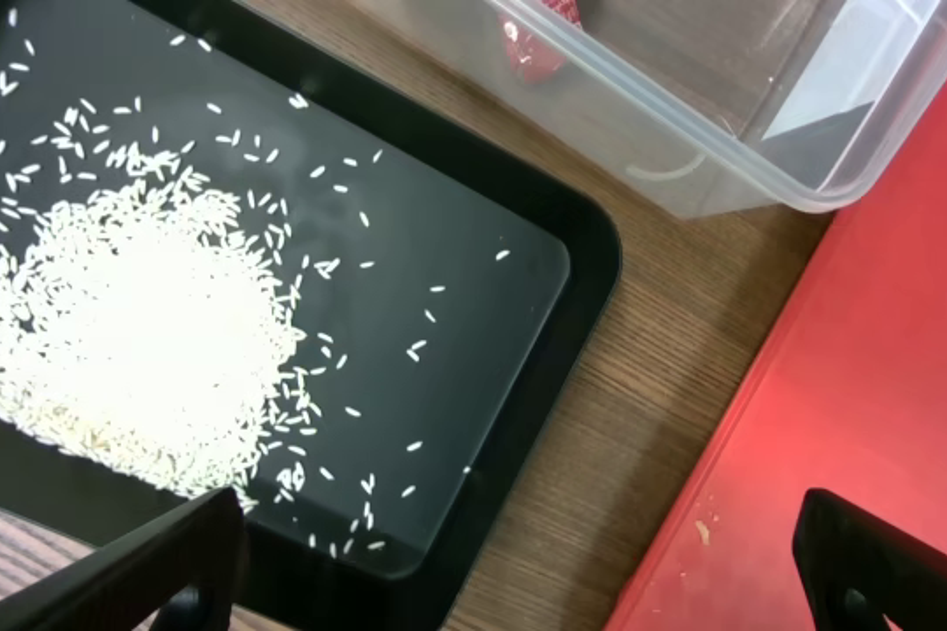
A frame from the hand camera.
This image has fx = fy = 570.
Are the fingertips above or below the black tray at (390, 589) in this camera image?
Above
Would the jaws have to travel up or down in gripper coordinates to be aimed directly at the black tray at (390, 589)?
Down
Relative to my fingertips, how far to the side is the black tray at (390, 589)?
Left 5.6 centimeters
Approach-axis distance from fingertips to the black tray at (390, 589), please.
9.1 centimeters
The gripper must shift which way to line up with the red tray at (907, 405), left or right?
Right
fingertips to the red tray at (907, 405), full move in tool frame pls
Right 18.9 centimeters / down 9.0 centimeters / forward 16.1 centimeters
